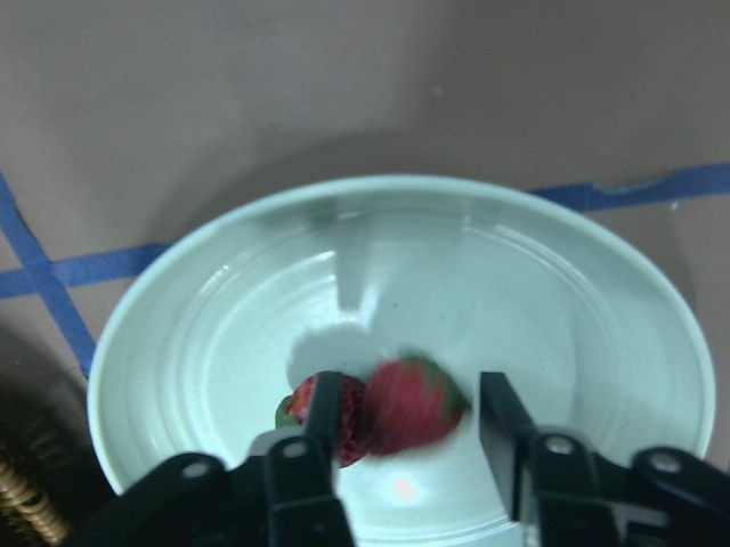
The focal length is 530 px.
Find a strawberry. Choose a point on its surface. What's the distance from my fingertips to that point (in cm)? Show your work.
Where the fingertips would meet: pixel (412, 401), depth ~ 15.9 cm
Strawberry: pixel (414, 405), depth ~ 16.1 cm
Ahead = object depth - fingertip depth = 16.1 - 15.9 = 0.2 cm
Right of the fingertips ~ 0.1 cm
Down from the fingertips ~ 0.2 cm
Total distance = sqrt(ahead**2 + right**2 + down**2) = sqrt(0.2**2 + 0.1**2 + 0.2**2) = 0.3 cm
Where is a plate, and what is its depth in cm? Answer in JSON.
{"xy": [346, 274], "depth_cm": 15.9}
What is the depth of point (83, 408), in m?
0.20
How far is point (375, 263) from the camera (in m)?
0.16
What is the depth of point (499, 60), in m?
0.14
